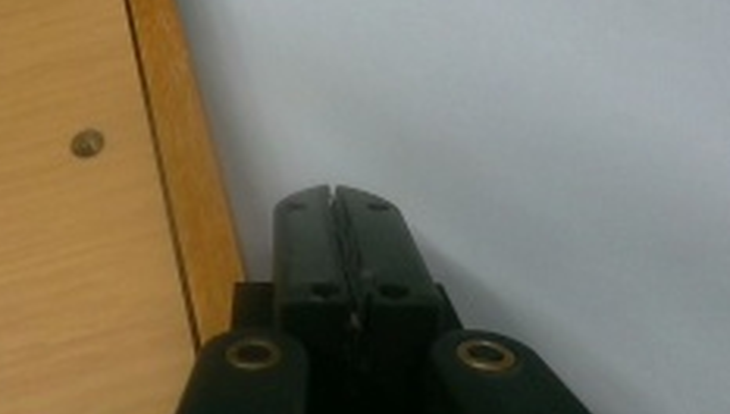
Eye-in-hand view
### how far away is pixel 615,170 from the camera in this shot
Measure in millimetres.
approx. 136 mm

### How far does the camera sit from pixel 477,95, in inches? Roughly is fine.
approx. 6 in

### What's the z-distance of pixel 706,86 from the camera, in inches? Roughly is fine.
approx. 6 in

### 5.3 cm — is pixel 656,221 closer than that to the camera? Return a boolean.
false

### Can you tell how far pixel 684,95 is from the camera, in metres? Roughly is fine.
approx. 0.14 m

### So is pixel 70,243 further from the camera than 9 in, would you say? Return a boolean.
false

